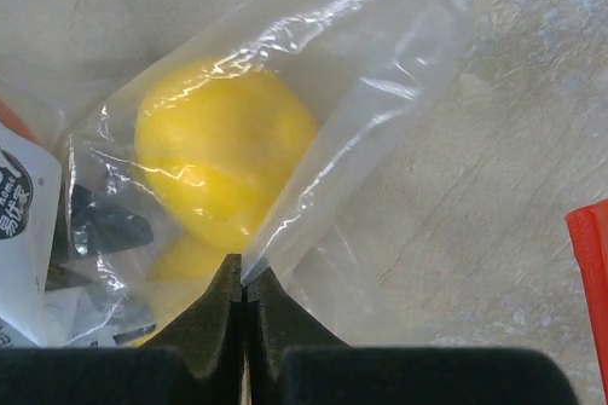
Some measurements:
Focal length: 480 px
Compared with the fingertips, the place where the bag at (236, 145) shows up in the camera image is higher.
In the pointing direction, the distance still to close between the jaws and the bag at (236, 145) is 4.8 cm.
